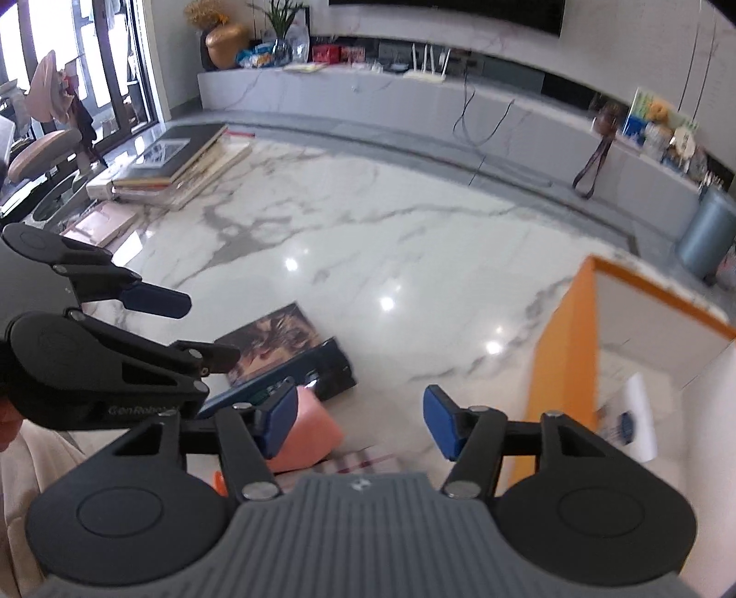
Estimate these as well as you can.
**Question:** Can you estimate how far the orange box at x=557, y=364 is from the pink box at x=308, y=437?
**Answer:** 0.187 metres

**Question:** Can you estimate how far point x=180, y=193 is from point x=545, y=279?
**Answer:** 0.534 metres

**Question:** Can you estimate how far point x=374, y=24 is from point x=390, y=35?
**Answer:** 0.112 metres

